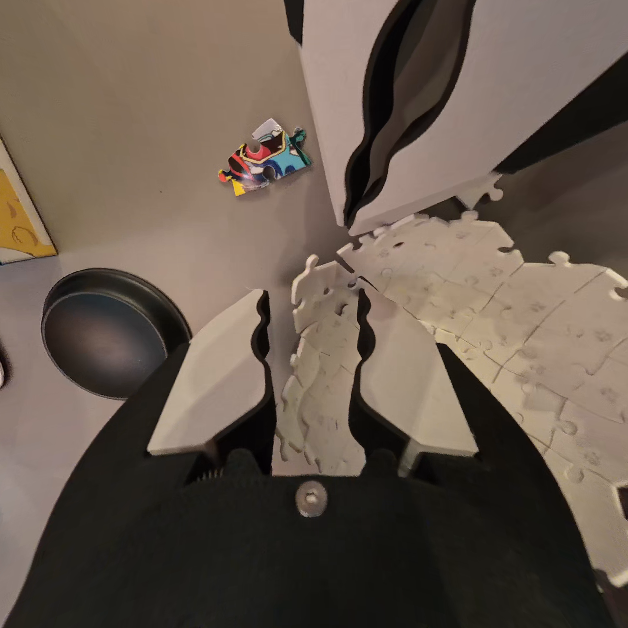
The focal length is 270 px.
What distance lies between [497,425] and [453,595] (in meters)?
0.039

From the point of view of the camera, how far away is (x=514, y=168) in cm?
6.1

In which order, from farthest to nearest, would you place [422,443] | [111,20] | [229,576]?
[111,20] > [422,443] > [229,576]

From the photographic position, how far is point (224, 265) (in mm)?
151

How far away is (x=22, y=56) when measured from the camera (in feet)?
0.385

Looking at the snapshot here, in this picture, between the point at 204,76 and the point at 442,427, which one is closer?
the point at 442,427

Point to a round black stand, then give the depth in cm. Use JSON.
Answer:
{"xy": [104, 335], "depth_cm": 15.4}

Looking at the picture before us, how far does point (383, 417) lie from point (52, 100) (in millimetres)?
195

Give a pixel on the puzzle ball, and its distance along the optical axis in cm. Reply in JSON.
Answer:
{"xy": [512, 339], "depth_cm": 12.2}

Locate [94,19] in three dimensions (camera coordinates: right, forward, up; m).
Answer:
(-0.093, 0.112, 0.124)

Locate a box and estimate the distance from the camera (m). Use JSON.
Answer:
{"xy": [14, 214], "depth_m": 0.130}

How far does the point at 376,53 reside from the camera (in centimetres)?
5.8

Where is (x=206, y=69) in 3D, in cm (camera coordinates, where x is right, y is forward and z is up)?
(-4.8, 11.8, 10.8)

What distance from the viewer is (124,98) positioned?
0.401 feet

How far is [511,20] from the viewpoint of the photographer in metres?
0.044

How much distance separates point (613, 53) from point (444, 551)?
0.271 ft

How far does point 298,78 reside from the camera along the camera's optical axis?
0.118 metres

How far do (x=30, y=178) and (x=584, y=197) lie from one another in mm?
279

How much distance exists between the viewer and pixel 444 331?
143mm
